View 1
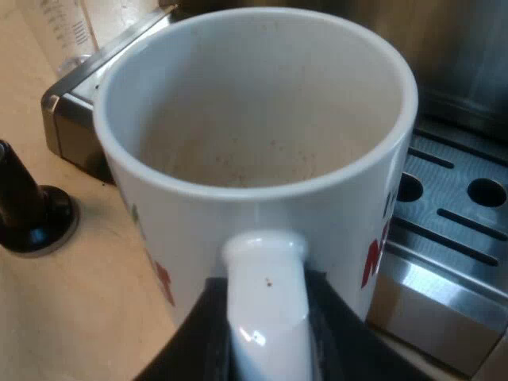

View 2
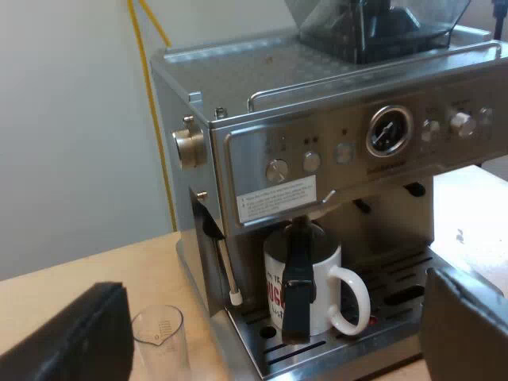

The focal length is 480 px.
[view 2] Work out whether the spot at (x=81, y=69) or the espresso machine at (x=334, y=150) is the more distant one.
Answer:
The spot at (x=81, y=69)
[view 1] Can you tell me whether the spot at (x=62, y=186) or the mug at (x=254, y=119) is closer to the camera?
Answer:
The mug at (x=254, y=119)
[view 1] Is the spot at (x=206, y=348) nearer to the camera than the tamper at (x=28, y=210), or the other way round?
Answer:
The spot at (x=206, y=348)
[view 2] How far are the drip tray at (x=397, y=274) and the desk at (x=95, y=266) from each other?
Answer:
44.4 cm
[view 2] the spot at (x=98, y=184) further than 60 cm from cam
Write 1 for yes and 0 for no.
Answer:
1
